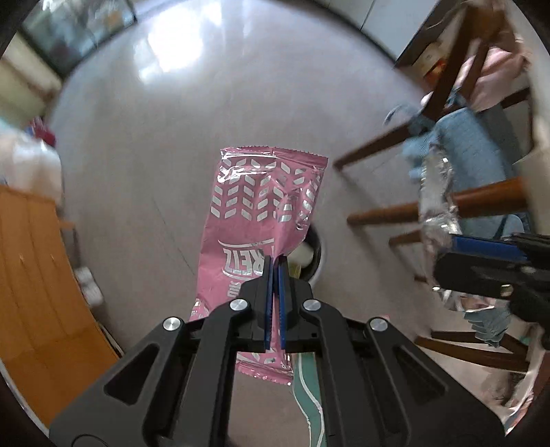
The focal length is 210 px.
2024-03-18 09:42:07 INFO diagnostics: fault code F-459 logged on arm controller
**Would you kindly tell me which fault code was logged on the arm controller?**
F-459

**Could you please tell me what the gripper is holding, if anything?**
A pink wrapper

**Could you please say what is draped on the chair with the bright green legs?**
The chair legs in view are brown wood rather than bright green, and a blue cloth hangs by them.

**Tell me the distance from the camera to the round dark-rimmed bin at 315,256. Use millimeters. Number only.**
508

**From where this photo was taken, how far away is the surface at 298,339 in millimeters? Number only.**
65

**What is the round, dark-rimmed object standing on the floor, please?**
It looks like a bin

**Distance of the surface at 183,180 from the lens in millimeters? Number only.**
726

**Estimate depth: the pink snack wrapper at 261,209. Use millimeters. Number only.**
126

